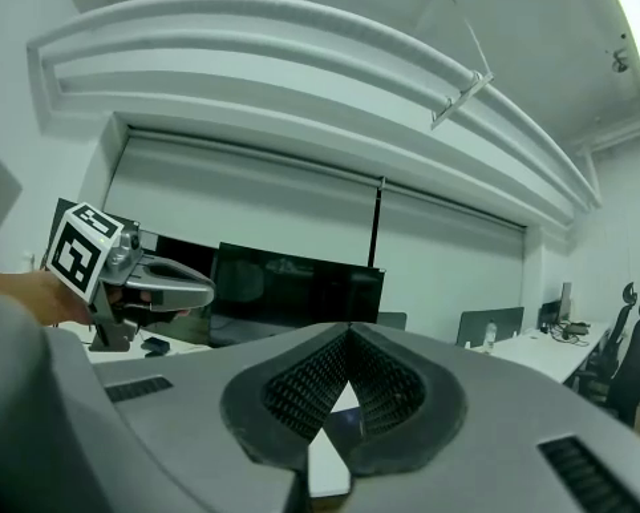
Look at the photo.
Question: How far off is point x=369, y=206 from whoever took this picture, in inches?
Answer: 49.0

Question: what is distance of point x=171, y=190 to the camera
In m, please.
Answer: 1.063

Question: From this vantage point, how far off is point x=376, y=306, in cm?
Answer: 77.7

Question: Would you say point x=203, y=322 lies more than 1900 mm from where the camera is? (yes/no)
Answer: No

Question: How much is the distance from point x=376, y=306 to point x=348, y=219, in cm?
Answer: 62.0

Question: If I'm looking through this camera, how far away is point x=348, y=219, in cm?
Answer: 122.2

